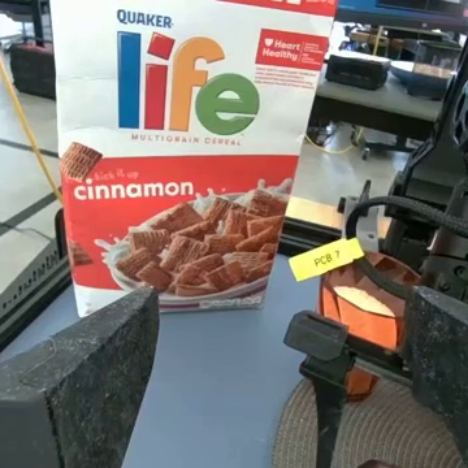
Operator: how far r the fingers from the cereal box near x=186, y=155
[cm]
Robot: 25.5 cm.
